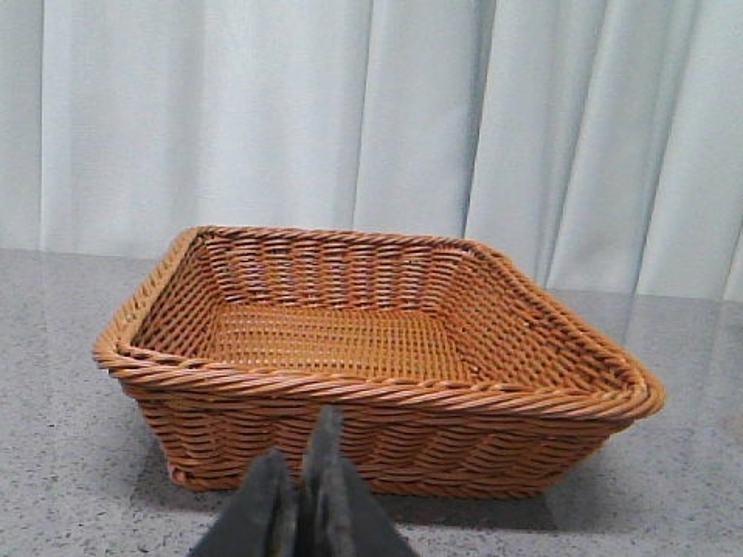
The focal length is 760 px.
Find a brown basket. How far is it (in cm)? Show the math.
Location: (473, 388)
Opposite edges: (95, 355), (642, 368)
Apparent span = sqrt((642 - 95)**2 + (368 - 355)**2) = 547 px
Physical span ~ 23.8 cm
Depth = focal length * physical span / apparent span = 760 * 23.8 / 547 = 33.1 cm
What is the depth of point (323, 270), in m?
0.609
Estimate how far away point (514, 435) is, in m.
0.313
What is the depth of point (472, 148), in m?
0.761
